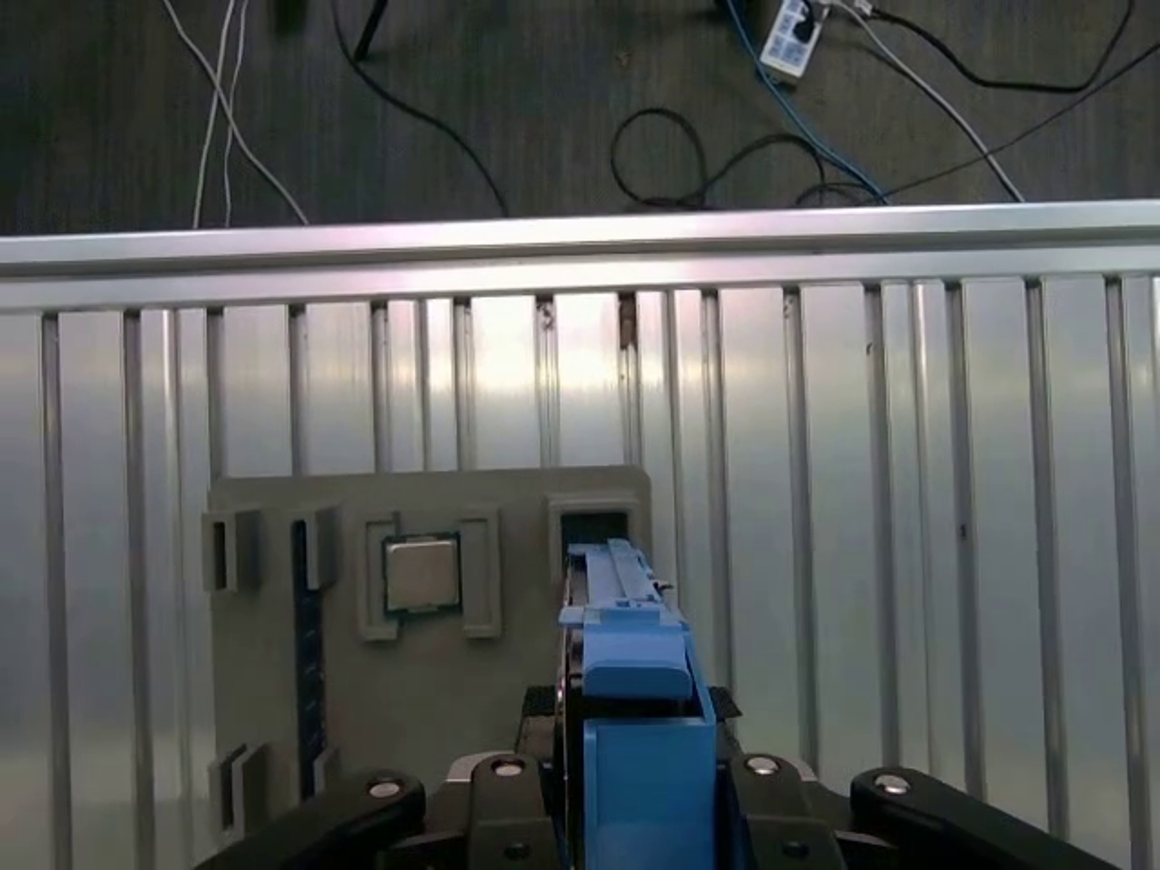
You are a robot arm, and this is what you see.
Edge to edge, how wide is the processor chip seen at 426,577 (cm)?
Around 3.3 centimeters
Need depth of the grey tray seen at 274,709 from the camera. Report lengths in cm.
Around 33.4 centimeters
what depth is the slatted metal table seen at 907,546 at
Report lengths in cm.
Around 34.8 centimeters
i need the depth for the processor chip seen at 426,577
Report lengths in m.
Around 0.328 meters
